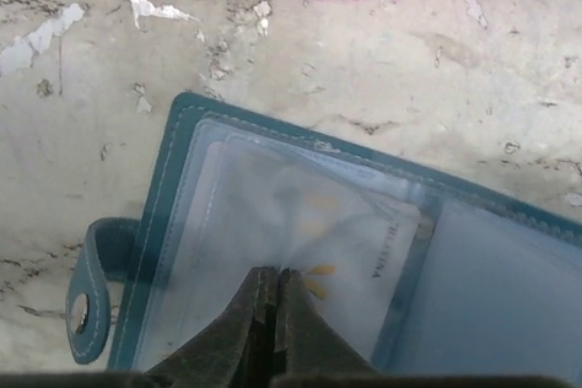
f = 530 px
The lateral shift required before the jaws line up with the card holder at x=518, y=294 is 63 mm right.
